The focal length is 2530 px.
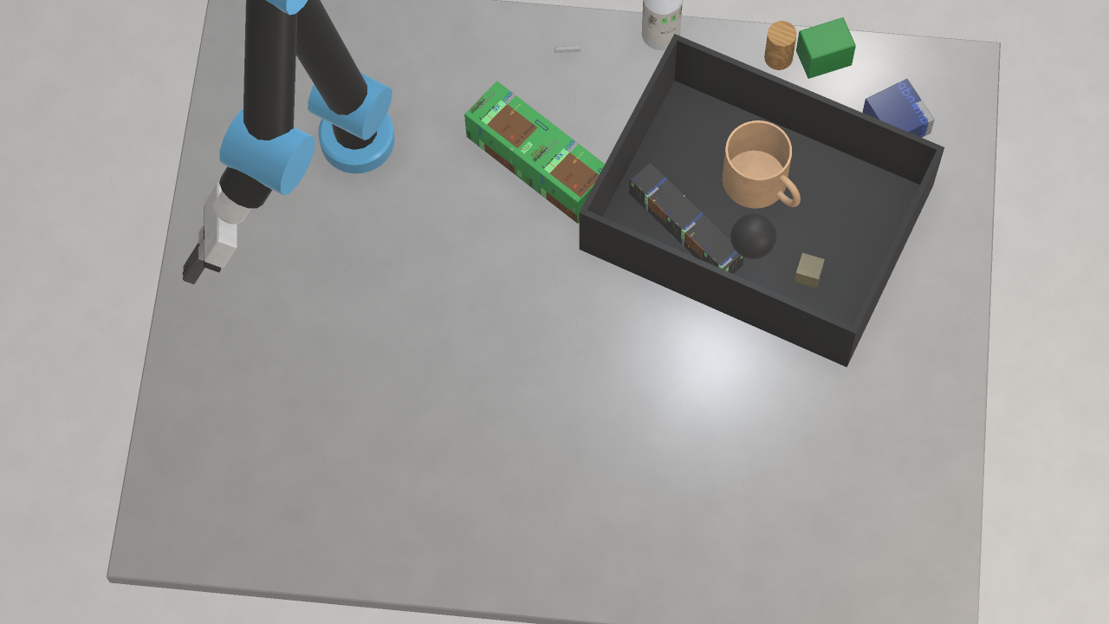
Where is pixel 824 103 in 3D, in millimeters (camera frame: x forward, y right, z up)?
(3423, 366, 282)

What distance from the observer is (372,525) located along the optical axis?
3.322m

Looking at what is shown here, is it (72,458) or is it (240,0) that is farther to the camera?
(72,458)

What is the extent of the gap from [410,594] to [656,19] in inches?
34.23

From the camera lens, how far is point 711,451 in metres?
3.357

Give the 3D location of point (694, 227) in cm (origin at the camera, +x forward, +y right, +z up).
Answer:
(343.0, 19.0, 11.5)

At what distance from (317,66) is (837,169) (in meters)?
0.771

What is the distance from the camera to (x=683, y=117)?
3.545 meters

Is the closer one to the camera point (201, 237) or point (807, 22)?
point (201, 237)

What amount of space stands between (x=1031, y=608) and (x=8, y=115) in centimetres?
188.6

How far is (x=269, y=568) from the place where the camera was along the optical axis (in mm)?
3302

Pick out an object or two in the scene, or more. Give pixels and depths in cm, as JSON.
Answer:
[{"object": "box", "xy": [684, 219], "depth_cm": 343.4}]

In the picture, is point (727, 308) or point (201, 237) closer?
point (201, 237)

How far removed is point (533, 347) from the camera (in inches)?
134.52

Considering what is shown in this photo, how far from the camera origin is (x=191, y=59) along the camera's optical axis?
14.220 ft

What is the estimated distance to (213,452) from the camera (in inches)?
132.43

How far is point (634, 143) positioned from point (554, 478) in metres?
0.486

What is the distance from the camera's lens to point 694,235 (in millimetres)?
3425
